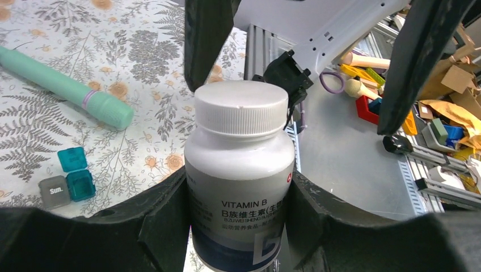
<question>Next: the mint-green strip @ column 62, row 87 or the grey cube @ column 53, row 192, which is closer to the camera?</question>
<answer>the grey cube</answer>
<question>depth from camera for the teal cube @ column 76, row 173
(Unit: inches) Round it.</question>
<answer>around 13in</answer>
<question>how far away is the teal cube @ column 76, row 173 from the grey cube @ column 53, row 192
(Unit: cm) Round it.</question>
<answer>around 3cm</answer>
